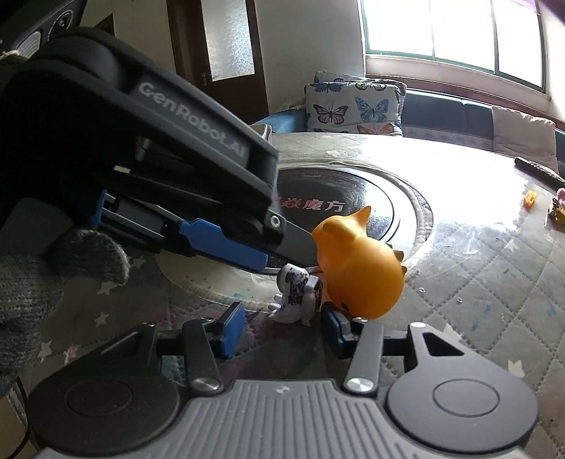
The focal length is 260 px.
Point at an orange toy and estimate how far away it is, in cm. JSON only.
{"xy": [360, 268], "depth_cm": 14.5}
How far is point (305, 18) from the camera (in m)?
1.418
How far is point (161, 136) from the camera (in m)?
0.053
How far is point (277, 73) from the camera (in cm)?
174.5
